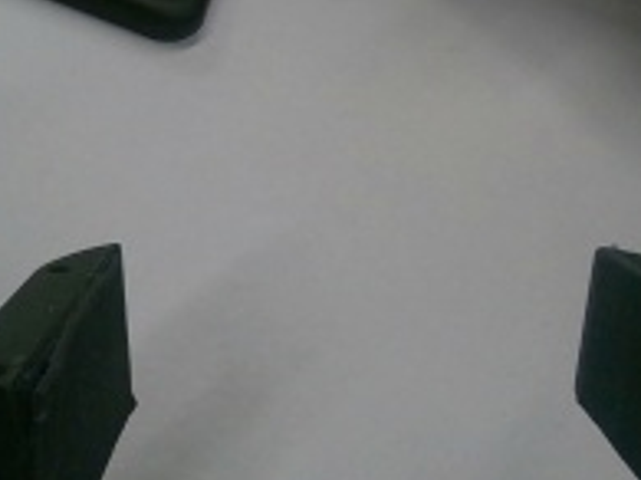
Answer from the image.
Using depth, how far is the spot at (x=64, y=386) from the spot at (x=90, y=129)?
12.1 cm or so.
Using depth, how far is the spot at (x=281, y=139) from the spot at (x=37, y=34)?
7.2 cm or so.
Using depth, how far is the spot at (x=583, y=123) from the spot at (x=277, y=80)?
11.8 cm or so.
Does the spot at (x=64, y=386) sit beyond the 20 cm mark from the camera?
No.
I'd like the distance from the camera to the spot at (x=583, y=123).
Looks like 26.6 cm.
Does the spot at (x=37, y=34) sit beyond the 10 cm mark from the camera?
Yes.
